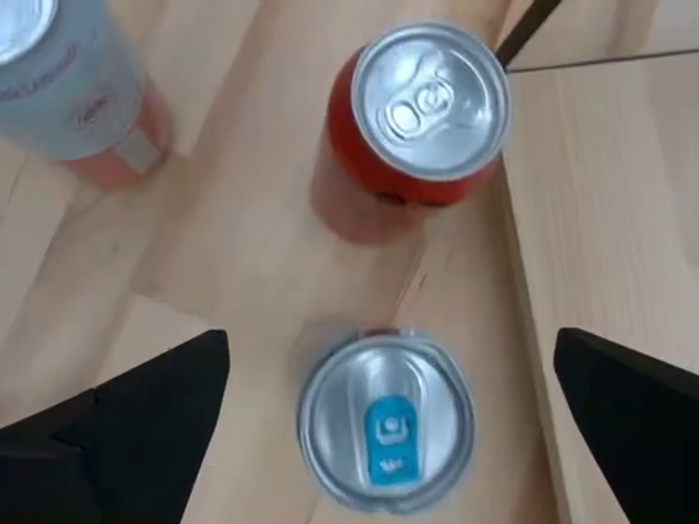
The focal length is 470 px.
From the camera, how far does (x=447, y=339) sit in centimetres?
27.0

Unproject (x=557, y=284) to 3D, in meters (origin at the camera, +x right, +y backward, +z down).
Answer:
(0.103, -0.234, 0.011)

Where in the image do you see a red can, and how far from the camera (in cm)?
(418, 108), 15.0 cm

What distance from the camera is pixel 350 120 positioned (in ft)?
0.492

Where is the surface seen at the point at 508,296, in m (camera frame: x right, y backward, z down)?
(0.094, -0.276, 0.020)

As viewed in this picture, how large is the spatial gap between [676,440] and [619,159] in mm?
209

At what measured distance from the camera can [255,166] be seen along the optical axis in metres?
0.264

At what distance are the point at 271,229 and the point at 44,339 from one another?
129 mm

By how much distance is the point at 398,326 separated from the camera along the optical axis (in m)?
0.267

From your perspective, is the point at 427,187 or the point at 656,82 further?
the point at 656,82

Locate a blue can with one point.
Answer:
[383,422]

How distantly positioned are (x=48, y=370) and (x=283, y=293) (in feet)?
0.411

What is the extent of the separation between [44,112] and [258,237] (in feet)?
0.399

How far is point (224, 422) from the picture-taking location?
0.251 metres

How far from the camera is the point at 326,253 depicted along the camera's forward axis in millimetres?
265

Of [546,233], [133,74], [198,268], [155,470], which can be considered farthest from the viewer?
[198,268]

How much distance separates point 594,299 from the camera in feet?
0.772

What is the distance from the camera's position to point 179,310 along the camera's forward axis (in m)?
0.253

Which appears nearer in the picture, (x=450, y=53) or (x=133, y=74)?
(x=450, y=53)
